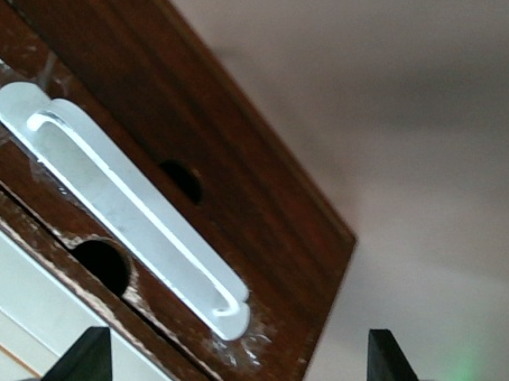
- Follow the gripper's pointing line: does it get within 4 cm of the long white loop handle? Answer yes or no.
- no
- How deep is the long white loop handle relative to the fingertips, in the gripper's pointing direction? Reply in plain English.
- Roughly 10.4 cm.
